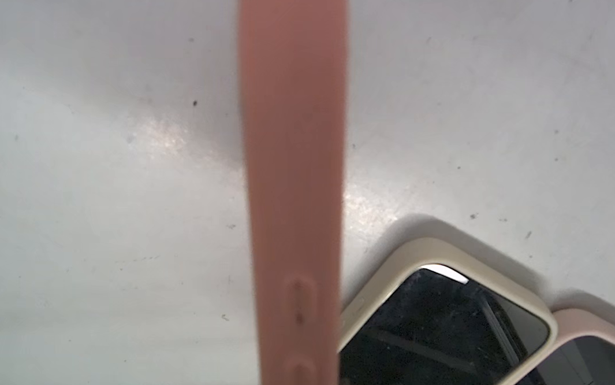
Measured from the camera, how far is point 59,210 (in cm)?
12.1

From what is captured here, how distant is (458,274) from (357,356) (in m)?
0.049

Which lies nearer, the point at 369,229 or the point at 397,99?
the point at 397,99

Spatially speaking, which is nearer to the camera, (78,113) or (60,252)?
(78,113)

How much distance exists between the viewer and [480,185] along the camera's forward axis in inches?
5.12

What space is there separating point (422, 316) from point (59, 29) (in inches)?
5.61

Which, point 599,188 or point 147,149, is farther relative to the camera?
point 599,188

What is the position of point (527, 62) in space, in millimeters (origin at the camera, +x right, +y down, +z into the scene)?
(61, -34, 110)

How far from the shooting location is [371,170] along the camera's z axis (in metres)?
0.123

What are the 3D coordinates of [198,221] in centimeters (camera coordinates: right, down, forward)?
(-3.6, 0.9, 12.8)

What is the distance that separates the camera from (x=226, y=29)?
3.87 inches

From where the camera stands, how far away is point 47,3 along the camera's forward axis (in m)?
0.091

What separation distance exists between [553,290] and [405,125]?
0.098 m

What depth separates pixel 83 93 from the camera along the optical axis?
0.103 m

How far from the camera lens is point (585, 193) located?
0.443 ft

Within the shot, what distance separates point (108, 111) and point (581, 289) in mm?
183

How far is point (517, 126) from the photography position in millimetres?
120

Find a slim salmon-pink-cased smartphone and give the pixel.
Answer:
(294, 171)
